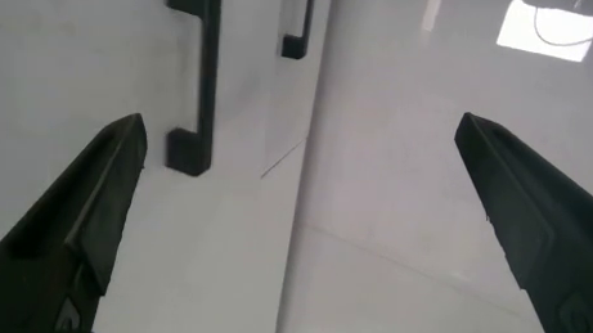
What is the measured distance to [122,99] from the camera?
237 millimetres

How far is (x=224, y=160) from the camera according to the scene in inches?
14.24

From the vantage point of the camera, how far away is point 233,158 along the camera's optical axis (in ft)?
1.244

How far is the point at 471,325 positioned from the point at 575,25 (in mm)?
478

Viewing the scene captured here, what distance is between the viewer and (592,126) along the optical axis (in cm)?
52.9

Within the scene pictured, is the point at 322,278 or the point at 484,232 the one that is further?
the point at 322,278

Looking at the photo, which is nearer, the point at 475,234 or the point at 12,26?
the point at 12,26

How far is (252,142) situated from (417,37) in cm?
31.0

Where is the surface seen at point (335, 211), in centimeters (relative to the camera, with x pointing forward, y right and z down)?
(76.5, 6.7, 7.9)

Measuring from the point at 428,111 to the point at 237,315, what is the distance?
0.378m

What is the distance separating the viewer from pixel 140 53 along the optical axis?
238 mm

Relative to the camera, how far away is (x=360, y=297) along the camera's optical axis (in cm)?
81.3

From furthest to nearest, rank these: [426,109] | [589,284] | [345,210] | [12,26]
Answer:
[345,210]
[426,109]
[12,26]
[589,284]

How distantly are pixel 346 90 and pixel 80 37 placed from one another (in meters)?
0.503

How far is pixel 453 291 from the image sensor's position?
27.97 inches

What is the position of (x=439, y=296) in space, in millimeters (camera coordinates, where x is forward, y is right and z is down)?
(726, 234, 214)

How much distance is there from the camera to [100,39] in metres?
0.211
